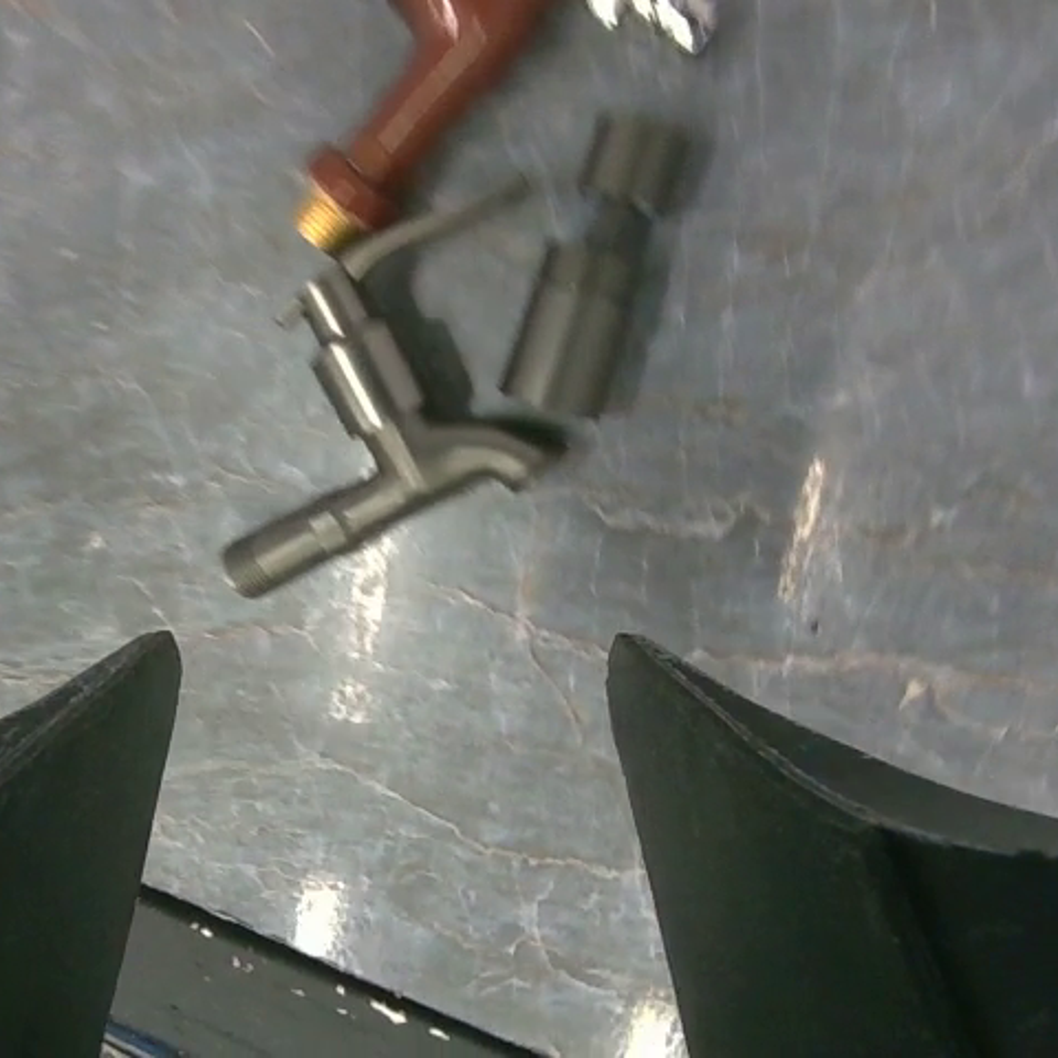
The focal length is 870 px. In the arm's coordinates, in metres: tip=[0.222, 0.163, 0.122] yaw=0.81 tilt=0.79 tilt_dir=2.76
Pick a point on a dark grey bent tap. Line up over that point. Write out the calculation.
Dark grey bent tap: at (408, 422)
Going straight down, the gripper lands at: (525, 554)
Gap right in the picture ≈ -0.028 m
Gap up in the picture ≈ 0.038 m
Picture right, in the arm's axes = (cos(yaw), sin(yaw)) = (cos(0.81), sin(0.81)) = (0.689, 0.724)
Picture up, in the arm's axes = (-sin(yaw), cos(yaw)) = (-0.724, 0.689)
Move = gap right · picture right + gap up · picture up = -0.028 · (0.689, 0.724) + 0.038 · (-0.724, 0.689) = (-0.047, 0.006) m
New position = tip + move = (0.222, 0.163) + (-0.047, 0.006) = (0.175, 0.169) m
Distance to move = √((-0.047)² + 0.006²) = 0.047 m
Already lined up (within 0.02 m)? 0.047 ≥ 0.02, so no
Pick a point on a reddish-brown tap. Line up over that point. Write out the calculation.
Reddish-brown tap: at (441, 76)
Going straight down, the gripper lands at: (525, 554)
Gap right in the picture ≈ -0.017 m
Gap up in the picture ≈ 0.124 m
Picture right, in the arm's axes = (cos(yaw), sin(yaw)) = (cos(0.81), sin(0.81)) = (0.689, 0.724)
Picture up, in the arm's axes = (-sin(yaw), cos(yaw)) = (-0.724, 0.689)
Move = gap right · picture right + gap up · picture up = -0.017 · (0.689, 0.724) + 0.124 · (-0.724, 0.689) = (-0.101, 0.073) m
New position = tip + move = (0.222, 0.163) + (-0.101, 0.073) = (0.121, 0.236) m
Distance to move = √((-0.101)² + 0.073²) = 0.125 m
Already lined up (within 0.02 m)? 0.125 ≥ 0.02, so no
